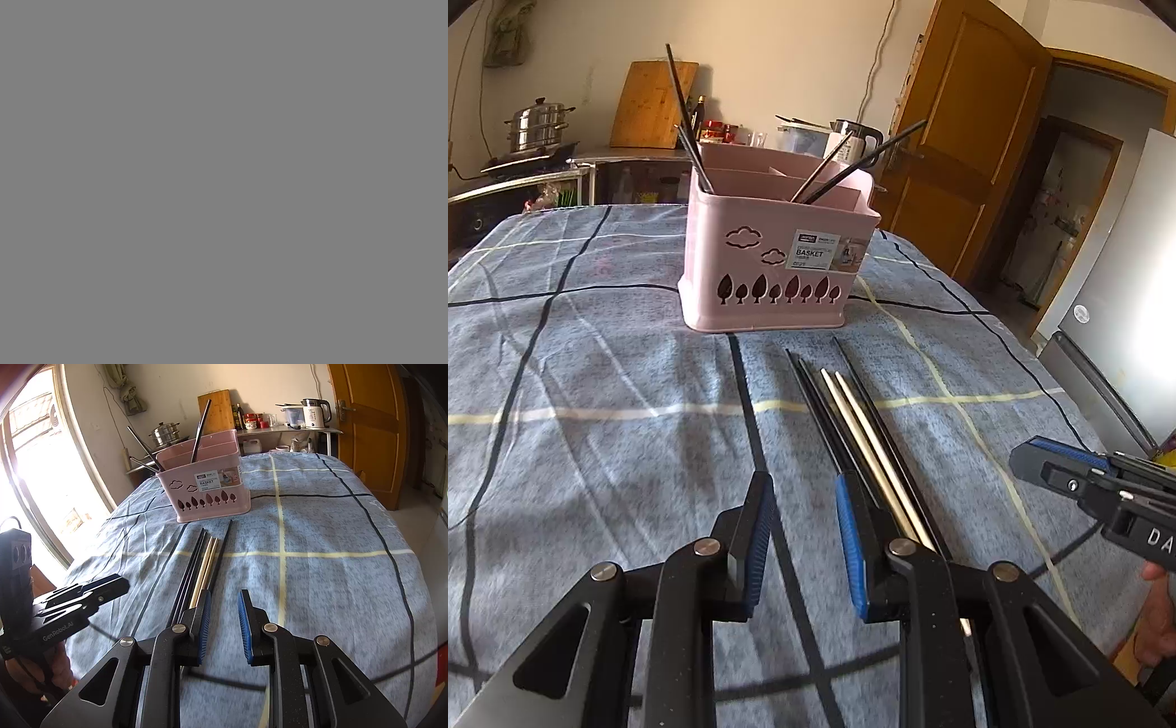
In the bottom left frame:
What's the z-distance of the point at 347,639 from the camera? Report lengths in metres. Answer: 0.117 metres.
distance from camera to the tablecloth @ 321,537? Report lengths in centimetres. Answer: 21.0 centimetres.
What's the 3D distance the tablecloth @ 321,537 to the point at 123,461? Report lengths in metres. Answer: 1.739 metres.
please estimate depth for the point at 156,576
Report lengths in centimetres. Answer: 24.1 centimetres.
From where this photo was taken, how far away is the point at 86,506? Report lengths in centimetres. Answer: 259.0 centimetres.
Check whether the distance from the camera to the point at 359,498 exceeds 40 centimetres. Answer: No.
